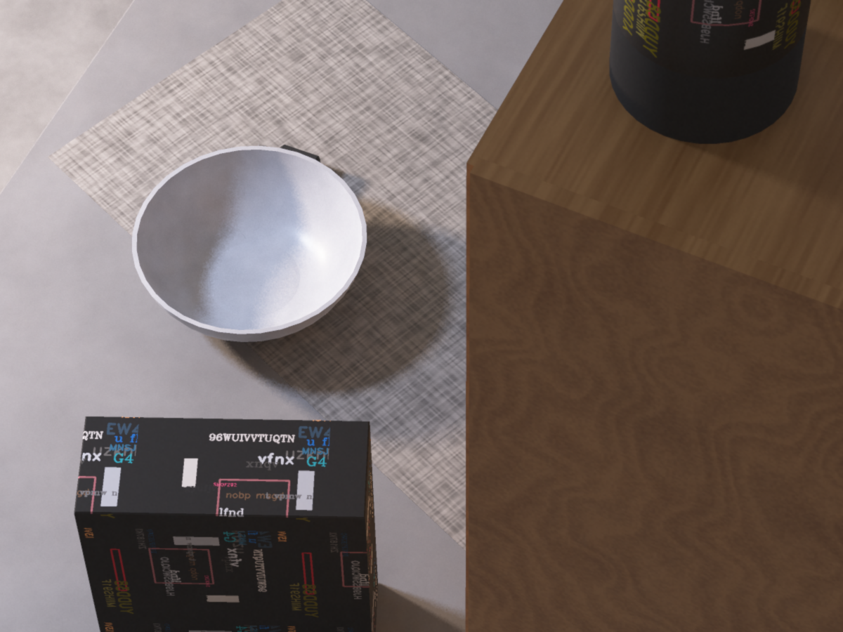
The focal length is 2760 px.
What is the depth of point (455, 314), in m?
1.781
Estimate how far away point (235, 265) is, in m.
1.801
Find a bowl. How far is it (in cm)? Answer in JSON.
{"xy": [249, 242], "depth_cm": 181.2}
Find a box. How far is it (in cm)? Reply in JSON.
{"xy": [228, 524], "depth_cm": 149.5}
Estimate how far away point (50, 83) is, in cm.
295.0
